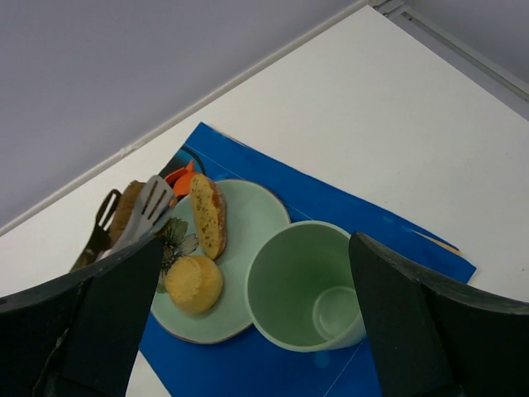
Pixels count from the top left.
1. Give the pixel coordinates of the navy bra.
Navy bra not found
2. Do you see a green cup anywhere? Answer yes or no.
Yes
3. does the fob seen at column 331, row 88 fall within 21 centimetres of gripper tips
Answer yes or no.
Fob not found
